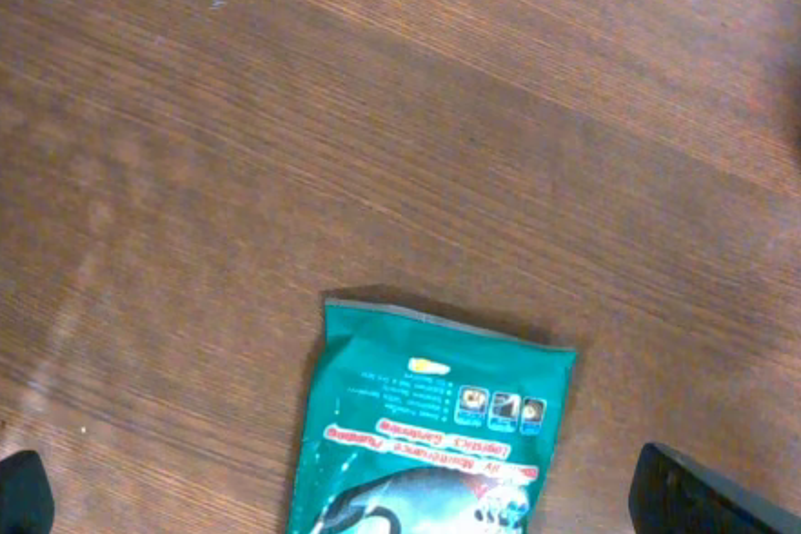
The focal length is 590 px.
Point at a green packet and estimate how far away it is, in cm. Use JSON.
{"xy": [438, 393], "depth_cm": 31.3}
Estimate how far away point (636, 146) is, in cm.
35.6
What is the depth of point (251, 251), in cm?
33.9
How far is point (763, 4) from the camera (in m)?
0.37
